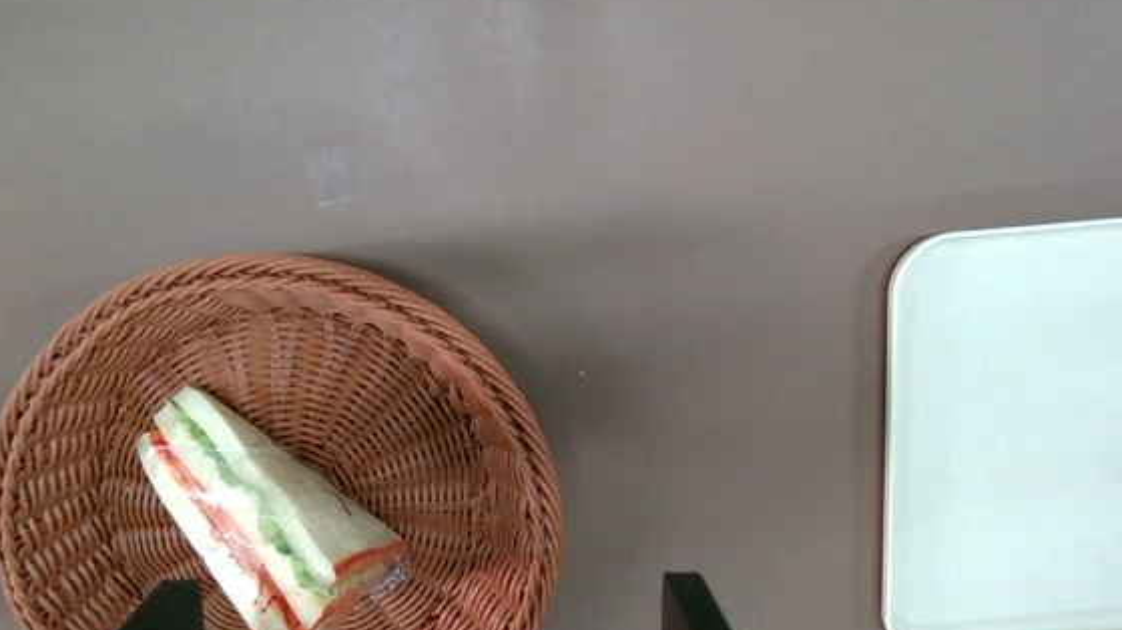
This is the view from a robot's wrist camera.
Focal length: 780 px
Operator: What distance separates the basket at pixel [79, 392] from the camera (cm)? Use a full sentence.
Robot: The camera sees the basket at pixel [79, 392] at a depth of 40.4 cm.
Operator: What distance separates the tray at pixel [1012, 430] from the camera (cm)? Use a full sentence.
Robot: The camera sees the tray at pixel [1012, 430] at a depth of 45.6 cm.
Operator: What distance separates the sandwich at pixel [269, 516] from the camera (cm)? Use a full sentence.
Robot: The camera sees the sandwich at pixel [269, 516] at a depth of 36.2 cm.
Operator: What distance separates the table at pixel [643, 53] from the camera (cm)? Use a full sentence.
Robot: The camera sees the table at pixel [643, 53] at a depth of 41.8 cm.
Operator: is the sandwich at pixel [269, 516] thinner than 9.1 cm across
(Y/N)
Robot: Y
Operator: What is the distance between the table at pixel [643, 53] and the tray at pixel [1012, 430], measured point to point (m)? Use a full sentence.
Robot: Measured point to point, the table at pixel [643, 53] and the tray at pixel [1012, 430] are 0.310 m apart.
